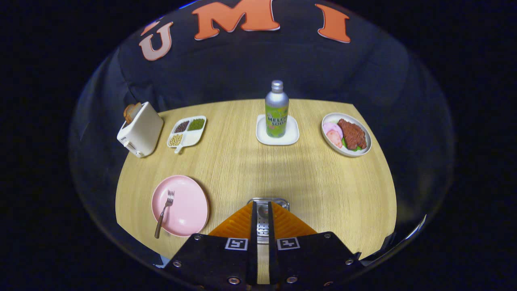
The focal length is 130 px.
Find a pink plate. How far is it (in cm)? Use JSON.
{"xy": [186, 202], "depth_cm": 29.5}
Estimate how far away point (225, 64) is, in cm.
44.9
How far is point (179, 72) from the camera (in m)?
0.46
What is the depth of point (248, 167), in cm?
35.6
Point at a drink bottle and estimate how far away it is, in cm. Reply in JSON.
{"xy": [276, 109], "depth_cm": 29.7}
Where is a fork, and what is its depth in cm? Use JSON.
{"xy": [169, 203], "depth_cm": 28.9}
